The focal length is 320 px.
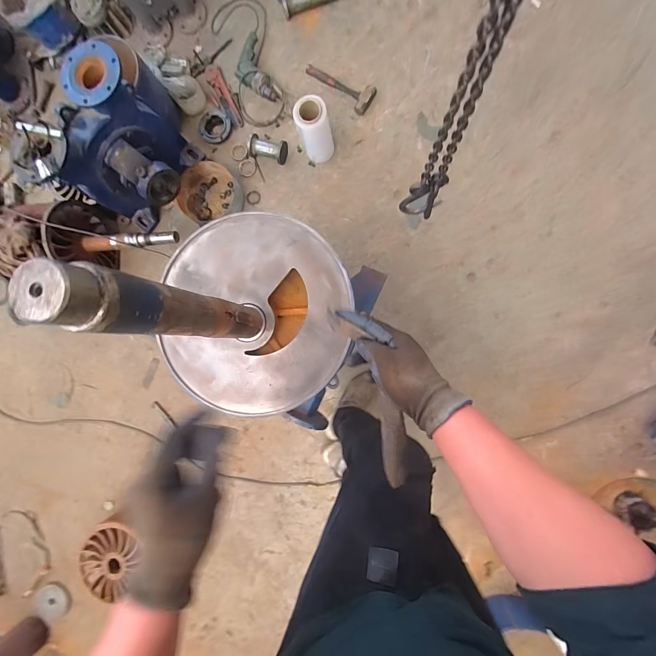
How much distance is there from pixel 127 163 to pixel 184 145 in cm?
38.2

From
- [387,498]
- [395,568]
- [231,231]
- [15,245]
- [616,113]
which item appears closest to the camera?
[395,568]

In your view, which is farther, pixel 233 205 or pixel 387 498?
pixel 233 205

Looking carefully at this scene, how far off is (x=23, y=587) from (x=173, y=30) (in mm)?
2597

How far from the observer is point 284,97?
1.36 meters

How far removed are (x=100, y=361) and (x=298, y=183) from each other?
1172mm

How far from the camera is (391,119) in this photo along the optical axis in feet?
4.38

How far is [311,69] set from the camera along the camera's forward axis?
1.39 m

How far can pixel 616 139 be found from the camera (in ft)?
3.97

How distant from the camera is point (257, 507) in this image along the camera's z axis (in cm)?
130.7

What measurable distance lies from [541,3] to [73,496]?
2.86 m

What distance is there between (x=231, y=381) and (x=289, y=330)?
15.8 centimetres

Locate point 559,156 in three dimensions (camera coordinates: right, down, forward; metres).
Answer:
(0.890, -0.659, 1.220)

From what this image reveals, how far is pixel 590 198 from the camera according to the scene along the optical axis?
3.952ft

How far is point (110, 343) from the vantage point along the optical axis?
4.772 feet

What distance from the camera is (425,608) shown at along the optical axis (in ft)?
1.31

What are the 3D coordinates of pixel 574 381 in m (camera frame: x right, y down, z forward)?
(0.925, 0.202, 1.193)

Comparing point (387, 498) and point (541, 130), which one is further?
point (541, 130)

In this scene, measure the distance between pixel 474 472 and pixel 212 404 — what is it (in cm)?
50.8

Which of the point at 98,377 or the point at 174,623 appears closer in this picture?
the point at 174,623

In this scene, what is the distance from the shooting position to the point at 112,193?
47.13 inches

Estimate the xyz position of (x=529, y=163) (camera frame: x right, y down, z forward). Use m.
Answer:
(0.783, -0.640, 1.235)

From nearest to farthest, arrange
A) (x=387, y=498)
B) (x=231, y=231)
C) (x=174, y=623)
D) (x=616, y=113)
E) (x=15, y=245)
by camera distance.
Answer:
(x=174, y=623)
(x=387, y=498)
(x=231, y=231)
(x=15, y=245)
(x=616, y=113)
